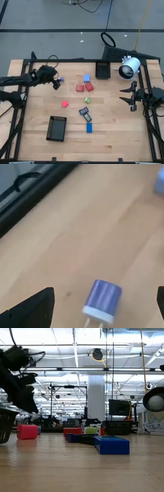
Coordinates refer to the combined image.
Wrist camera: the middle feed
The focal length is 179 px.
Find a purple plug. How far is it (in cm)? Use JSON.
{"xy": [103, 302], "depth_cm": 16.0}
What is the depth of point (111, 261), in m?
0.206
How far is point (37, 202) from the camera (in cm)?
25.6
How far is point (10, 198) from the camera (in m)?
0.241
